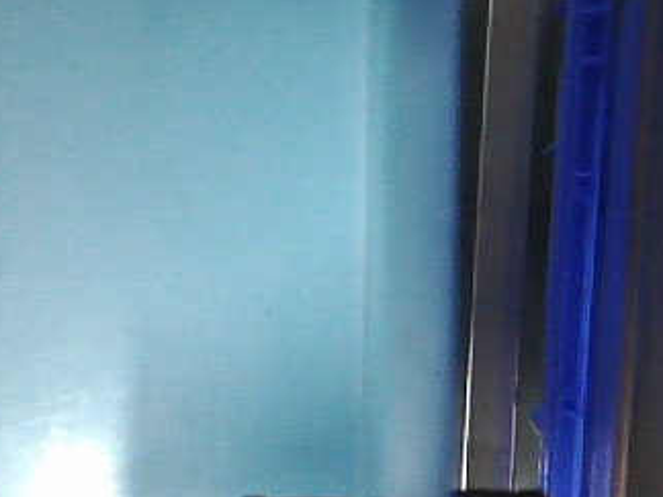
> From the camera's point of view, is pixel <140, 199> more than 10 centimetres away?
Yes.
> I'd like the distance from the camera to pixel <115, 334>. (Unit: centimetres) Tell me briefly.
Looking through the camera, pixel <115, 334> is about 18.3 centimetres away.
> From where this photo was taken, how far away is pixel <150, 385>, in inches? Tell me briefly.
From the lens, pixel <150, 385> is about 7.2 inches away.
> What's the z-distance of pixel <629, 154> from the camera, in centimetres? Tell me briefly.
Pixel <629, 154> is at a depth of 19.8 centimetres.
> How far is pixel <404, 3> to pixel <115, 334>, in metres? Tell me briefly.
The distance separating pixel <404, 3> and pixel <115, 334> is roughly 0.109 metres.
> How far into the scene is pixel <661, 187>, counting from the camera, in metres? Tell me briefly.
The z-distance from the camera to pixel <661, 187> is 0.195 metres.
